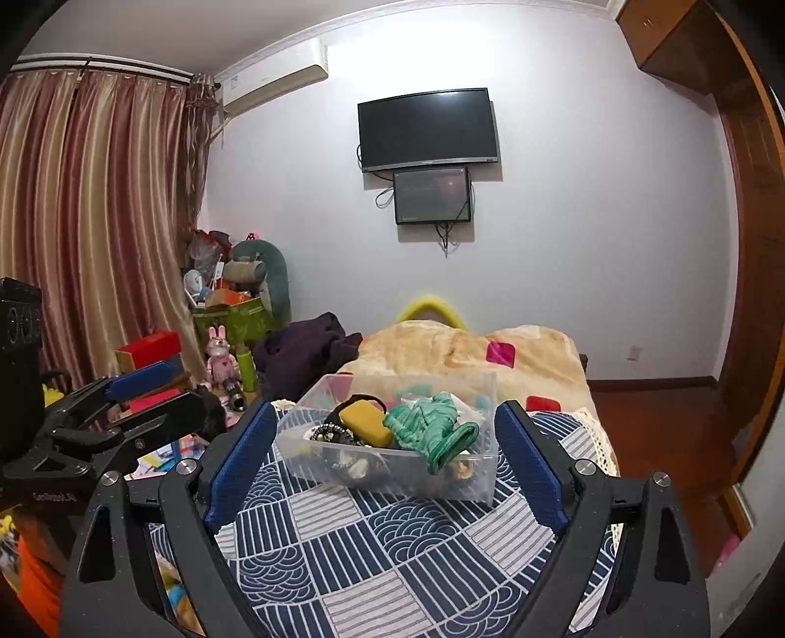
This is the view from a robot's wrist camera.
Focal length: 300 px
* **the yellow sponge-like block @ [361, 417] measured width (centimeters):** 4
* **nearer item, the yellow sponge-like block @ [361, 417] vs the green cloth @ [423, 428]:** green cloth
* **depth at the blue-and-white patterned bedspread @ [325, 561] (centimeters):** 22
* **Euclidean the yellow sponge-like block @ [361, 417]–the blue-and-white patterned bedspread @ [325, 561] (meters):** 0.17
